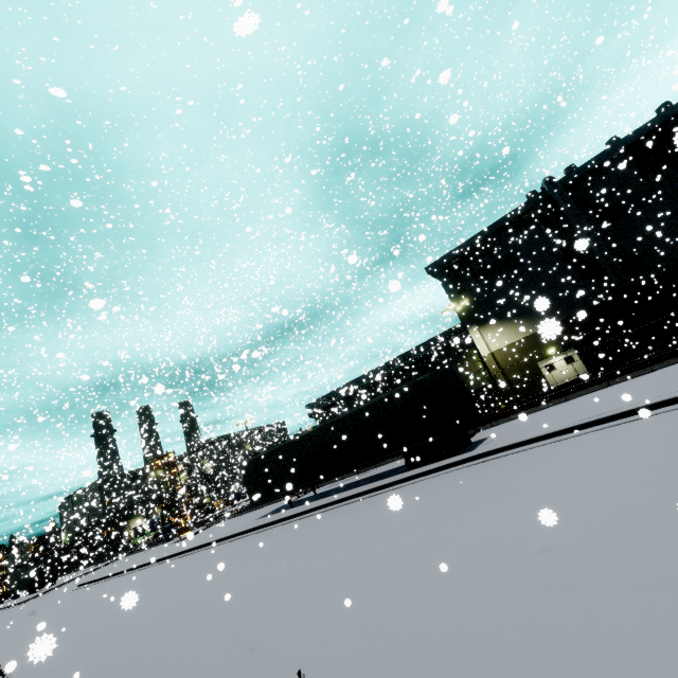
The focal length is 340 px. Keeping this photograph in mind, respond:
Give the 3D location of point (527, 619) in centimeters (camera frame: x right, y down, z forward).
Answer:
(202, 300, 363)

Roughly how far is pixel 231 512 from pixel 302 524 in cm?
3171

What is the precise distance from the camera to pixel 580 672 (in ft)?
9.15

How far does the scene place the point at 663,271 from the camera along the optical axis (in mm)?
25953

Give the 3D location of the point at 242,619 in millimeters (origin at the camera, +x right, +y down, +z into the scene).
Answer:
(-1995, 5767, 6977)

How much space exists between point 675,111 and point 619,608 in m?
36.8

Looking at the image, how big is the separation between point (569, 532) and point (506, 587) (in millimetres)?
1497

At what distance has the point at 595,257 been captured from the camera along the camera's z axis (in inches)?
1065

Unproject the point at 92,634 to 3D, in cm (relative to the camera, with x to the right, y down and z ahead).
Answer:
(-795, 953, 1095)

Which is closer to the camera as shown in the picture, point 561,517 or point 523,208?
point 561,517

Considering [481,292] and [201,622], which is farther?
[481,292]

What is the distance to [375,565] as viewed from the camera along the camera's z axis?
6.91 meters

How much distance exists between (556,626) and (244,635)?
5.44m

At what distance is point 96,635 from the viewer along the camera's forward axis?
10.6 m

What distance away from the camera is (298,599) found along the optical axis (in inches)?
269

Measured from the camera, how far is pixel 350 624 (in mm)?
5035

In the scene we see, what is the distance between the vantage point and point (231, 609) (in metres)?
7.82

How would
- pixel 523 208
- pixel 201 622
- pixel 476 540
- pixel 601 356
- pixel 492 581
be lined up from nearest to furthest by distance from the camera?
pixel 492 581, pixel 476 540, pixel 201 622, pixel 601 356, pixel 523 208

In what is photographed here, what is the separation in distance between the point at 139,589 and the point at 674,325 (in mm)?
37991

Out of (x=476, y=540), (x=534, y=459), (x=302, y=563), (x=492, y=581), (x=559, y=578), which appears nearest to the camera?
(x=559, y=578)

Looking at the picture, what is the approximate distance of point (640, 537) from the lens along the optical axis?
4.24 m

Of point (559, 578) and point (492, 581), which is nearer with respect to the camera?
point (559, 578)

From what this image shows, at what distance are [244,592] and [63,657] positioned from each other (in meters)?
6.06
